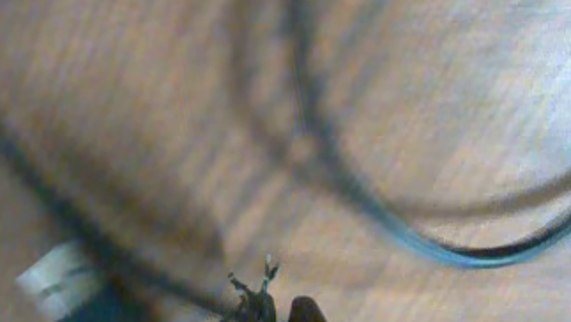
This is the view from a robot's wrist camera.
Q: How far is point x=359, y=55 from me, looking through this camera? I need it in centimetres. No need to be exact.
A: 11 centimetres
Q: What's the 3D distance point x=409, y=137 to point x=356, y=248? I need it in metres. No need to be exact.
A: 0.03 metres
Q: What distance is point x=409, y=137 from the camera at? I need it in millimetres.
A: 114 millimetres
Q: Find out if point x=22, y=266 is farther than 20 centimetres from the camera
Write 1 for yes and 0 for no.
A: 0
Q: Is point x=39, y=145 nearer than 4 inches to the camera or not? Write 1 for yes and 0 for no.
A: 0
